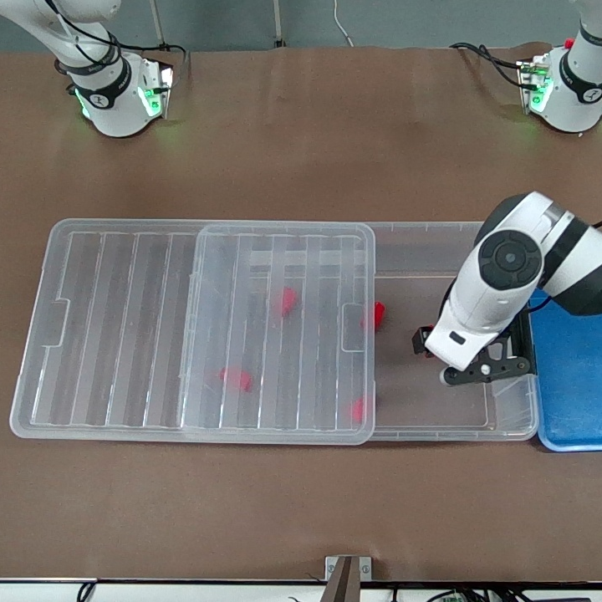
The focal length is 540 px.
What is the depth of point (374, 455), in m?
1.04
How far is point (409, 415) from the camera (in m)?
1.06
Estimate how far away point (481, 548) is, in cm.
97.8
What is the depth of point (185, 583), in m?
0.97
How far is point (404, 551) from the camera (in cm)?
97.5
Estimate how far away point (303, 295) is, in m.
0.95
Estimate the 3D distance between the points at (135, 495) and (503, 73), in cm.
126.6
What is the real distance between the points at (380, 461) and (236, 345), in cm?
36.0
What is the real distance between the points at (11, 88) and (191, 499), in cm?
111.3
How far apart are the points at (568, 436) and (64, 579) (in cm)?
96.9
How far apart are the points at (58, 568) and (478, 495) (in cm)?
78.0
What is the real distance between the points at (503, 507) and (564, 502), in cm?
11.5
